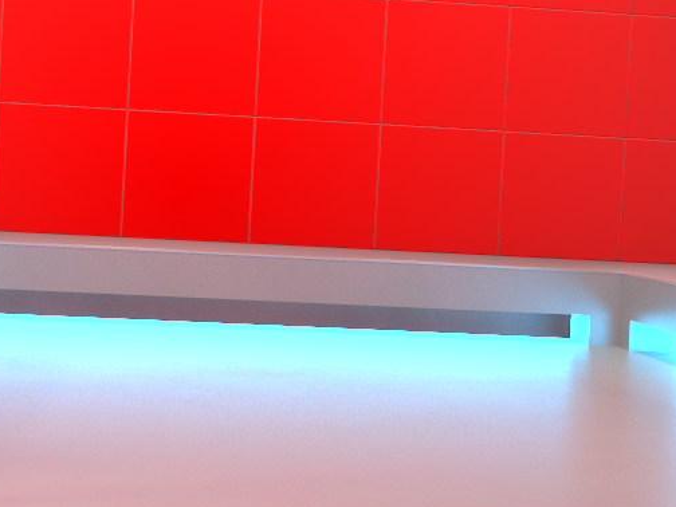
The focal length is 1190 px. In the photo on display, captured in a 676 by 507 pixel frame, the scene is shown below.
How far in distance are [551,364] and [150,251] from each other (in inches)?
51.5

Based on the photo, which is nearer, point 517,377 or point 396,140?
point 517,377

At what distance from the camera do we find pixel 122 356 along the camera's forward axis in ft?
10.3

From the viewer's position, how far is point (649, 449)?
2319mm

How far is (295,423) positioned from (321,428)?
0.21 feet

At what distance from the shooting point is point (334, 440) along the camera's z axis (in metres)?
2.22

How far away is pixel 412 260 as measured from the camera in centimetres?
395

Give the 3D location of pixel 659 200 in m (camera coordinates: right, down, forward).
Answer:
(1.30, -0.22, 4.87)

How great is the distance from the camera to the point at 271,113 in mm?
4655

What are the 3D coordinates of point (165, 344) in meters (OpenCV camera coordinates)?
(-0.50, 0.26, 3.44)

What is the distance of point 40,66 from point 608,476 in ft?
10.3

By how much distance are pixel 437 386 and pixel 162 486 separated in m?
1.24

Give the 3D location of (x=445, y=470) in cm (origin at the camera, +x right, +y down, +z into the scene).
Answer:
(18, 36, 204)

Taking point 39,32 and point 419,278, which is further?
point 39,32

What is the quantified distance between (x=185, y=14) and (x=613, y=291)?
1.93 meters

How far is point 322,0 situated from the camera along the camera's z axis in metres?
4.66

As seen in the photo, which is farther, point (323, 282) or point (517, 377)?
point (323, 282)

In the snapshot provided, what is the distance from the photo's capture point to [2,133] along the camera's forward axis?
14.8 feet

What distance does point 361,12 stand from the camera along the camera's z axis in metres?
4.68

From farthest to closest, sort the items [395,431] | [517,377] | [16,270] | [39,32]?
[39,32], [16,270], [517,377], [395,431]

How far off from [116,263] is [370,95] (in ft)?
4.56

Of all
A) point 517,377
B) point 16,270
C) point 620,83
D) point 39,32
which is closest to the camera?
point 517,377

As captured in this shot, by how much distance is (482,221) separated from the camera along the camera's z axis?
15.7ft
